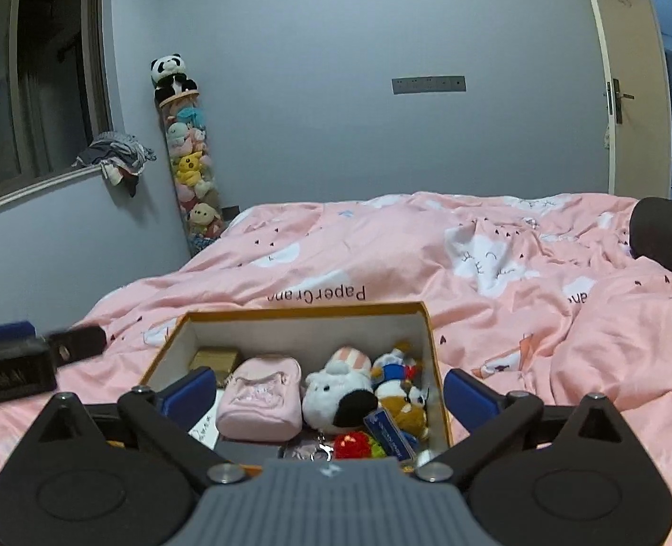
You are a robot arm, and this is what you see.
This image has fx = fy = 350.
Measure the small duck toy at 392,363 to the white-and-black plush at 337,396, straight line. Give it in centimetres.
Approx. 8.3 centimetres.
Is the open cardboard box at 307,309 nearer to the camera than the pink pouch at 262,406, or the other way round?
The pink pouch.
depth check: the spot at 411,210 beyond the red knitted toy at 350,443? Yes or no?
Yes.
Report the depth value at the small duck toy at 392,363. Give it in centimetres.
Approx. 37.7 centimetres.
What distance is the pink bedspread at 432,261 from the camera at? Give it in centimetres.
Approx. 54.7 centimetres.
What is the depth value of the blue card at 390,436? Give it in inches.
Approx. 11.2 inches.
